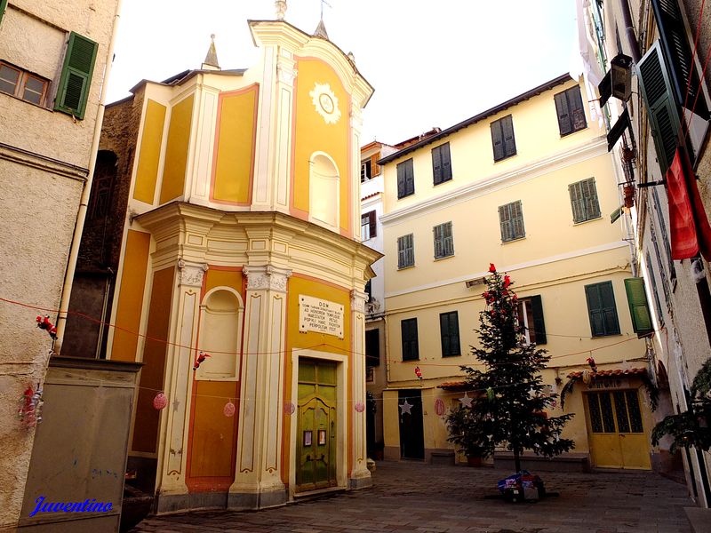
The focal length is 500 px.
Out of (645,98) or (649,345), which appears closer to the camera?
(645,98)

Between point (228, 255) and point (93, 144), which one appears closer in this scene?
point (93, 144)

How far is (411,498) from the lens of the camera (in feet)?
36.6

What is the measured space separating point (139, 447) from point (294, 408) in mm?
3399

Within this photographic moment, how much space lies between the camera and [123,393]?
23.8 feet

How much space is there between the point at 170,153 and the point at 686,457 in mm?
13395

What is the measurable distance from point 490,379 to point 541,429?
5.14ft

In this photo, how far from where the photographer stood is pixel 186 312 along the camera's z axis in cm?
1130

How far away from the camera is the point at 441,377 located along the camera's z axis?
19.0m

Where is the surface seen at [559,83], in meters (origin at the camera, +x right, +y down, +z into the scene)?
(7.24, -6.52, 17.86)

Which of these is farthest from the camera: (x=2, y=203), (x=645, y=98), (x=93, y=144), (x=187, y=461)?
(x=187, y=461)

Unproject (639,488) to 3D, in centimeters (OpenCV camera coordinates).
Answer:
(659, 515, 1167)

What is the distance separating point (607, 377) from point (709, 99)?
43.8ft

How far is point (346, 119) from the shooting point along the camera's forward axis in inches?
617

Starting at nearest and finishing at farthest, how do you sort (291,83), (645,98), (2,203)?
(645,98) → (2,203) → (291,83)

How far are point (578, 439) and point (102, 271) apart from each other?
46.8ft

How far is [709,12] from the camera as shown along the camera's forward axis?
11.1 feet

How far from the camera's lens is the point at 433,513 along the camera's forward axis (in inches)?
371

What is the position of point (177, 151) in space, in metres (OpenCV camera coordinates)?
(-4.61, -2.97, 13.00)

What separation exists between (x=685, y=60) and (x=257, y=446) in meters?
9.92

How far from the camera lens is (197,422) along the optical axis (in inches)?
425

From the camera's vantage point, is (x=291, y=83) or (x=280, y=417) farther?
(x=291, y=83)

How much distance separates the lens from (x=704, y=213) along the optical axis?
354 centimetres
